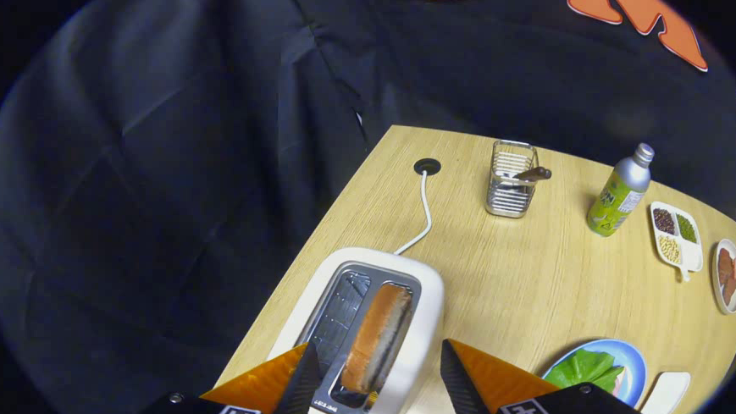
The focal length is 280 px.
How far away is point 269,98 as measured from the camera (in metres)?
0.724

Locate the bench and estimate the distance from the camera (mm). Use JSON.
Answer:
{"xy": [529, 281], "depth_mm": 349}

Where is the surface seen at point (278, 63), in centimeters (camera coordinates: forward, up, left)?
(67.5, 48.0, 25.9)

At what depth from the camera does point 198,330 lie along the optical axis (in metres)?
0.609

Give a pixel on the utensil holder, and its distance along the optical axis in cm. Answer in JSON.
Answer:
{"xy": [510, 181], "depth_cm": 36.9}

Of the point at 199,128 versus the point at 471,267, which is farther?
the point at 199,128

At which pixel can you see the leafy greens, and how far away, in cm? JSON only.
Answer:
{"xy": [583, 369], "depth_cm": 20.6}

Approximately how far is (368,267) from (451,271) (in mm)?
194

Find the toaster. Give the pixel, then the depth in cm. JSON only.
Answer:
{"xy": [420, 315], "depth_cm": 20.6}

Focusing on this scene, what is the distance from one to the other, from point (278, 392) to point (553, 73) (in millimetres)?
732

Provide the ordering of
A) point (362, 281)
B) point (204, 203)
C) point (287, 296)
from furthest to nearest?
point (204, 203) → point (287, 296) → point (362, 281)

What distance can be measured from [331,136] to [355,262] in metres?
0.730

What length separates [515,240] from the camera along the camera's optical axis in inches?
15.94

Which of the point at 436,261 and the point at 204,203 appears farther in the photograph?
the point at 204,203

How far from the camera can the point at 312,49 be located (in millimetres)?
694

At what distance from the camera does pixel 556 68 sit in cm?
43.6

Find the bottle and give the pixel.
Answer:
(619, 192)

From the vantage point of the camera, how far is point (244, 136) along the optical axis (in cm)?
71.4

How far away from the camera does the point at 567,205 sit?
1.380 feet

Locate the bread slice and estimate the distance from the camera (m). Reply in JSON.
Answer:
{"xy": [375, 338], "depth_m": 0.197}

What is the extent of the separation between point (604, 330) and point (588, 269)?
0.119 m

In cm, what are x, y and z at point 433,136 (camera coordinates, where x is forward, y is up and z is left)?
(65.1, 20.0, -15.7)

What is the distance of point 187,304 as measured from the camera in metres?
0.594
